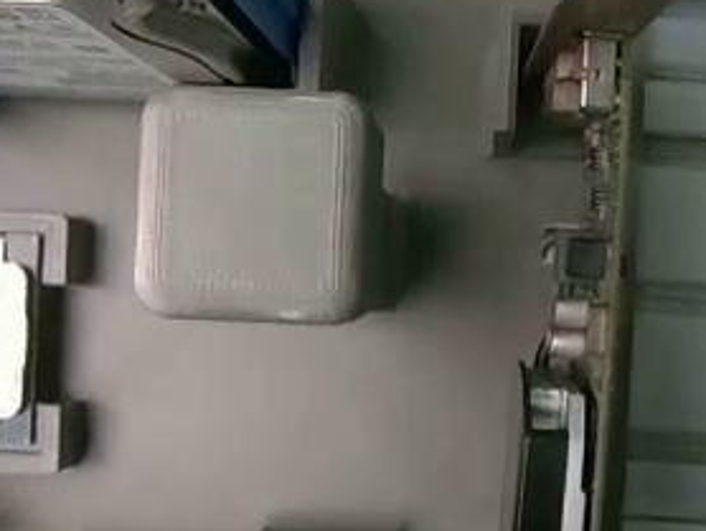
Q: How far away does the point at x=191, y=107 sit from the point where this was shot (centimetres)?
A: 13.1 cm
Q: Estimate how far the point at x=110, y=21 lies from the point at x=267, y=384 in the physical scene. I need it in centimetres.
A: 12.1 cm
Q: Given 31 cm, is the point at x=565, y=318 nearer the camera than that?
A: Yes
